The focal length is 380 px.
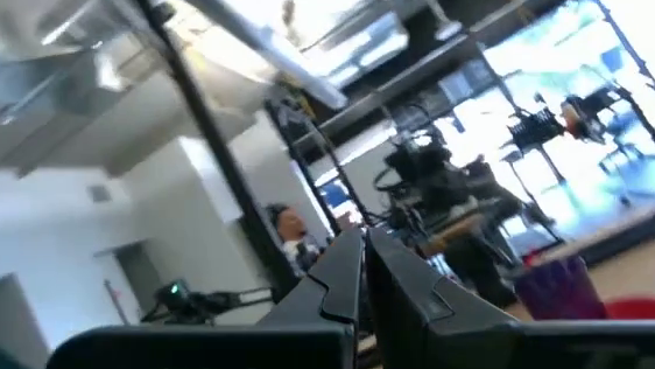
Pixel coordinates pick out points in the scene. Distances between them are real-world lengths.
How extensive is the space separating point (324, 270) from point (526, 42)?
2.19m

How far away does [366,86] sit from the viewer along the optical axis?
1907mm

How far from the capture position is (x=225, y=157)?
885 millimetres

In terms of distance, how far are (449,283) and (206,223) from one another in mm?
3966

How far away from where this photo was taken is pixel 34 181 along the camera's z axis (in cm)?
326.1

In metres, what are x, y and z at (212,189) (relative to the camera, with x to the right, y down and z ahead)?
(-1.148, 0.053, 3.824)

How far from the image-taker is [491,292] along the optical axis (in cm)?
74.0

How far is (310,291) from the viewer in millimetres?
69

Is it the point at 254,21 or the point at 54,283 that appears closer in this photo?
the point at 254,21

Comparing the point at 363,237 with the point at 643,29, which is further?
the point at 643,29

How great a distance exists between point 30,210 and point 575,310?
12.904 feet

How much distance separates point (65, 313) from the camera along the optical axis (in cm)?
321.1

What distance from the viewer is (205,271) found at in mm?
3811

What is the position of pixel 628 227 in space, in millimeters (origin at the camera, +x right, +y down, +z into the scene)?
(600, 85, 738)

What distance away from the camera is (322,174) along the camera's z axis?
219.7 centimetres

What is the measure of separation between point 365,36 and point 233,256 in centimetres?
278.7

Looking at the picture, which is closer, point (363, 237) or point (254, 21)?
point (363, 237)
